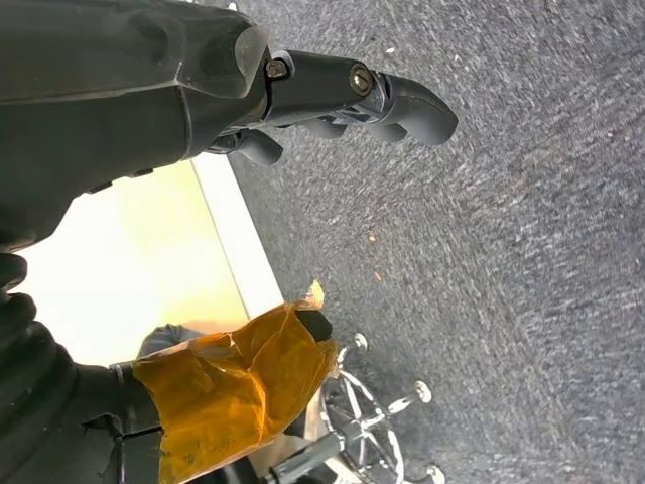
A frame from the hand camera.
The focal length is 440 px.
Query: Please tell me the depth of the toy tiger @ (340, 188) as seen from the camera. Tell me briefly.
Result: I can't answer that: there isn't a toy tiger in the photo.
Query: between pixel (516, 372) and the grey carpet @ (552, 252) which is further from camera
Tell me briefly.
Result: Of the two, pixel (516, 372) and the grey carpet @ (552, 252), the farther is pixel (516, 372).
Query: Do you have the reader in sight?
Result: no
